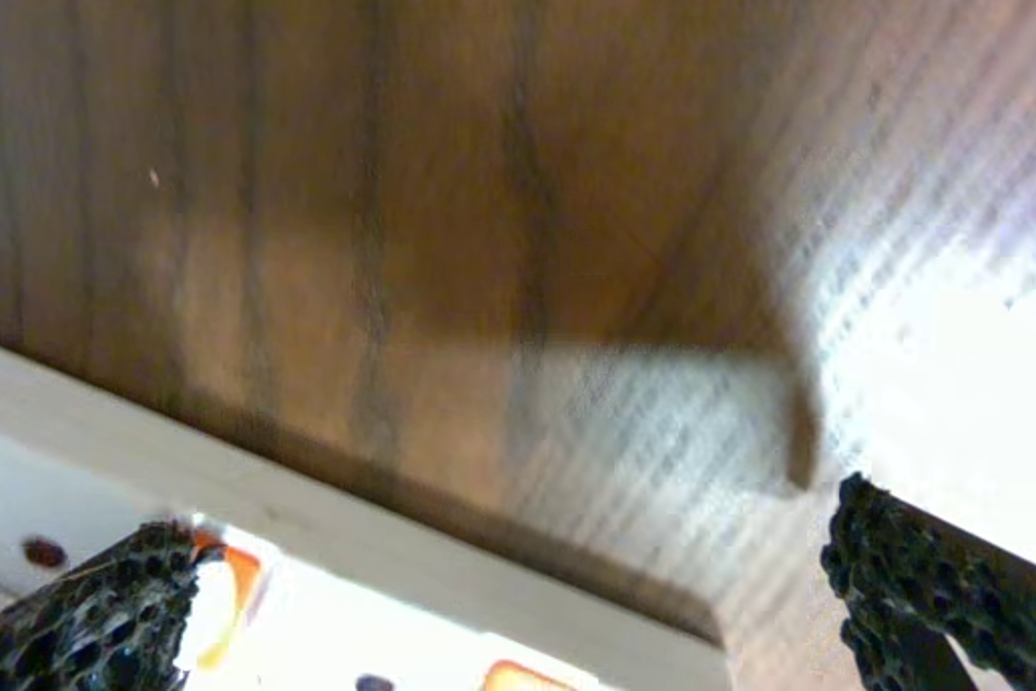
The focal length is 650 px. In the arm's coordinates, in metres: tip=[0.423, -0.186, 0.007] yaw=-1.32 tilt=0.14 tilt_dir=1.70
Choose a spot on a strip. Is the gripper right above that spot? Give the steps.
Strip: at (346, 591)
Where the gripper would land: (493, 497)
Gap right in the image ≈ -0.019 m
Gap up in the image ≈ -0.005 m
Image right, in the arm's axes = (cos(yaw), sin(yaw)) = (cos(-1.32), sin(-1.32)) = (0.248, -0.969)
Image up, in the arm's axes = (-sin(yaw), cos(yaw)) = (0.969, 0.248)
Move = gap right × image right + gap up × image up = -0.019 × (0.248, -0.969) + (-0.005) × (0.969, 0.248) = (-0.010, 0.017) m
Goal = tip + move = (0.423, -0.186) + (-0.010, 0.017) = (0.413, -0.169) m
Length of the move = √((-0.010)² + 0.017²) = 0.01972 m
Lined up (within 0.02 m)? 0.01972 < 0.02, so yes
